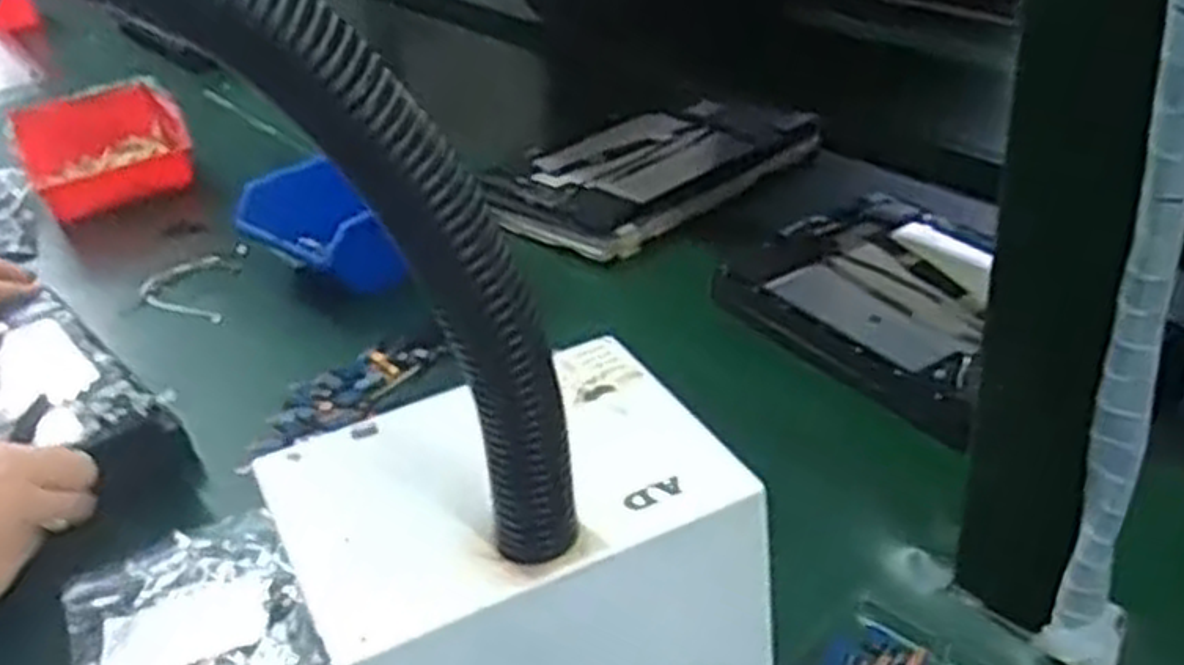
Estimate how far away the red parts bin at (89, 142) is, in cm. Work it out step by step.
Edge pixels: (24, 172), (186, 123)
Real size ≈ 14.1 cm
Size in pixels = √((186 - 24)² + (172 - 123)²) = 169 px
Focal length ≈ 1100 px
Depth = focal length × real size / size in pixels = 1100 × 14.1 / 169 = 91.8 cm
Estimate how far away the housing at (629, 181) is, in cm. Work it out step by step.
Edge pixels: (508, 230), (817, 116)
Real size ≈ 25.4 cm
Size in pixels = √((817 - 508)² + (230 - 116)²) = 329 px
Depth = focal length × real size / size in pixels = 1100 × 25.4 / 329 = 84.9 cm
